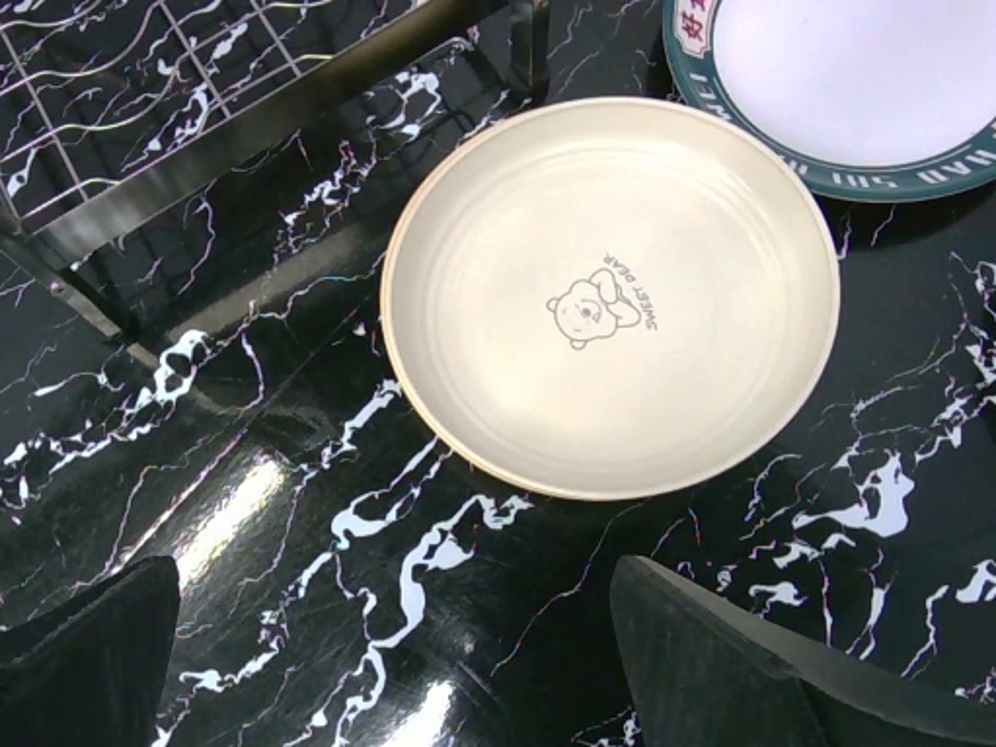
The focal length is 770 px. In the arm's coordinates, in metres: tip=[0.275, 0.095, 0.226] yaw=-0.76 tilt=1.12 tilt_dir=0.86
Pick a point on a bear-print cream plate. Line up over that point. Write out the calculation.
Bear-print cream plate: pixel (612, 277)
Where the gripper would land: (448, 629)
Gap right in the image ≈ 0.083 m
Gap up in the image ≈ 0.163 m
Image right, in the arm's axes = (cos(yaw), sin(yaw)) = (cos(-0.76), sin(-0.76)) = (0.725, -0.689)
Image up, in the arm's axes = (-sin(yaw), cos(yaw)) = (0.689, 0.725)
Move = gap right · image right + gap up · image up = 0.083 · (0.725, -0.689) + 0.163 · (0.689, 0.725) = (0.172, 0.061) m
Target = tip + move = (0.275, 0.095) + (0.172, 0.061) = (0.447, 0.156) m
Distance to move = √(0.172² + 0.061²) = 0.182 m
Already lined up (within 0.02 m)? 0.182 ≥ 0.02, so no
